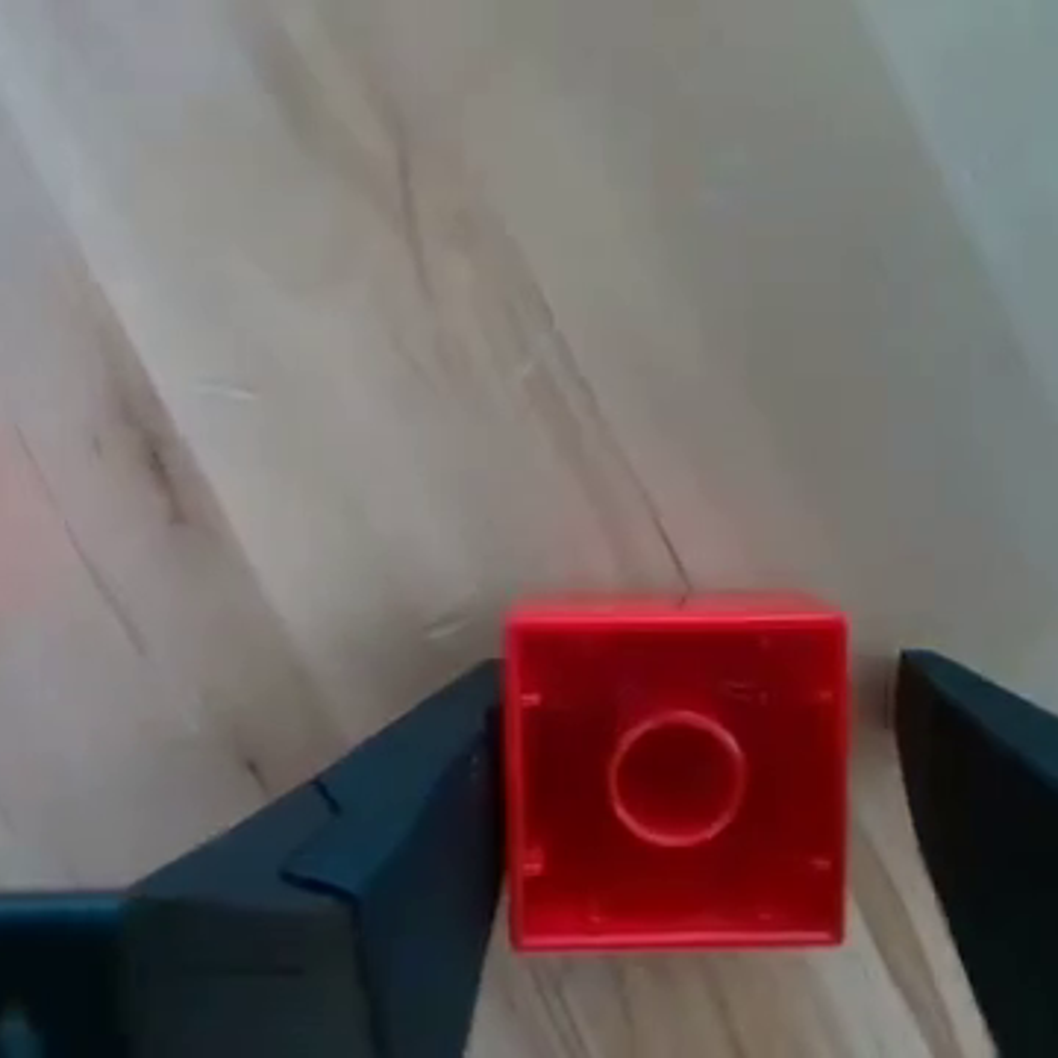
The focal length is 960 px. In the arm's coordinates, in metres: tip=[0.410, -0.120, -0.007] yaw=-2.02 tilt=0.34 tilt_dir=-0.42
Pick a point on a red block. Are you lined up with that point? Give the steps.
Red block: at (677, 771)
Going straight down, the gripper lands at: (716, 693)
Error right in the image ≈ -0.006 m
Error up in the image ≈ -0.004 m
Image right, in the arm's axes = (cos(yaw), sin(yaw)) = (cos(-2.02), sin(-2.02)) = (-0.434, -0.901)
Image up, in the arm's axes = (-sin(yaw), cos(yaw)) = (0.901, -0.434)
Move = error right × image right + error up × image up = -0.006 × (-0.434, -0.901) + (-0.004) × (0.901, -0.434) = (-0.001, 0.007) m
Target = tip + move = (0.410, -0.120) + (-0.001, 0.007) = (0.409, -0.113) m
Length of the move = √((-0.001)² + 0.007²) = 0.007 m
Lined up (within 0.02 m)? 0.007 < 0.02, so yes
